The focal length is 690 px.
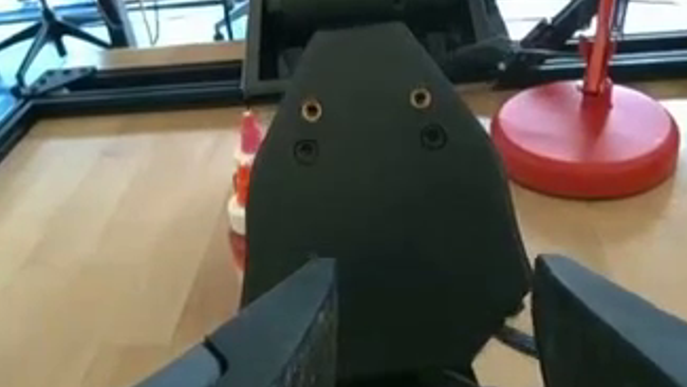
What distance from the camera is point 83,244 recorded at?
1.761ft

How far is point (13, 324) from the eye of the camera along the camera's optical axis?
47.0cm

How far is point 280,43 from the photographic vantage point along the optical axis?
22.0 cm

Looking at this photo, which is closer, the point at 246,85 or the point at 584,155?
the point at 246,85

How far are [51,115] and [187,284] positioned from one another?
1.130 ft

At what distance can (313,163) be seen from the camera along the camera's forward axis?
0.503ft

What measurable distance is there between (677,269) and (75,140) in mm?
547

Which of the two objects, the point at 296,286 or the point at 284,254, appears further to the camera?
the point at 284,254

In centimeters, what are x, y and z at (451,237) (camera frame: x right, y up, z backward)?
(2.4, -1.0, -15.1)

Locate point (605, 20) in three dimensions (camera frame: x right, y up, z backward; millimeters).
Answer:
(203, 134, -520)

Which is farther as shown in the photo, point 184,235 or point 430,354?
point 184,235

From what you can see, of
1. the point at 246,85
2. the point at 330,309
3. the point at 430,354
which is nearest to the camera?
the point at 330,309

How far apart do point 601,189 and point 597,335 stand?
17.73 inches

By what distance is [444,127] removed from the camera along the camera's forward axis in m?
0.151

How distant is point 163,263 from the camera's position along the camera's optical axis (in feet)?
1.658

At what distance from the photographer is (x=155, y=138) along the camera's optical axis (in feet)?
2.180

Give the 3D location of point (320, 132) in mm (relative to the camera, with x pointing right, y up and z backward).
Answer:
(-5, 14, -153)

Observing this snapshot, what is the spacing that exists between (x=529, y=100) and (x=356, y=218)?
471 mm

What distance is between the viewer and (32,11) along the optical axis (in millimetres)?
3436

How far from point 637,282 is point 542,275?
36.9cm

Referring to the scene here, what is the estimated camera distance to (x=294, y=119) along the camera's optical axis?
0.154m

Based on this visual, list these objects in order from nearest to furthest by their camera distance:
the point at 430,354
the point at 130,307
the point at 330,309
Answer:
the point at 330,309 < the point at 430,354 < the point at 130,307
